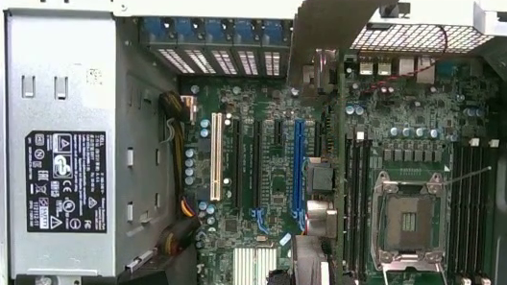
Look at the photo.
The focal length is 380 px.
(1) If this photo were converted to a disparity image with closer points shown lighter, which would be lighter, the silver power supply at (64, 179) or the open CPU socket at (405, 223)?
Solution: The silver power supply
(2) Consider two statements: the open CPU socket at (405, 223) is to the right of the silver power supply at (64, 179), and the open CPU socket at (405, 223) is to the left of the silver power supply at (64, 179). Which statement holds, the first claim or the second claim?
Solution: The first claim
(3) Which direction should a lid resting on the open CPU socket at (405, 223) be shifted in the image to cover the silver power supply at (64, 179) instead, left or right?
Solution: Left
